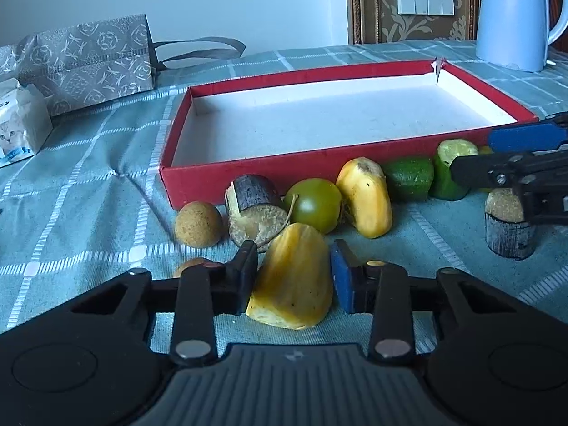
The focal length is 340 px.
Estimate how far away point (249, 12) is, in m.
0.721
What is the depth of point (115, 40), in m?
0.422
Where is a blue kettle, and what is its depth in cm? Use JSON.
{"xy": [515, 33], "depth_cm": 49.2}
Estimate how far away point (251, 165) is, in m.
0.218
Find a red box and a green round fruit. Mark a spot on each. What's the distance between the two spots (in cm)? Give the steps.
Red box: pixel (293, 119), depth ≈ 34.2 cm
Green round fruit: pixel (319, 204), depth ≈ 18.7 cm
Difference in the image plane ≈ 7.0 cm
Depth difference = 34.2 - 18.7 = 15.5 cm
Straight-line distance = √(difference in the image plane² + depth difference²) = √(7.0² + 15.5²) = 17.0 cm
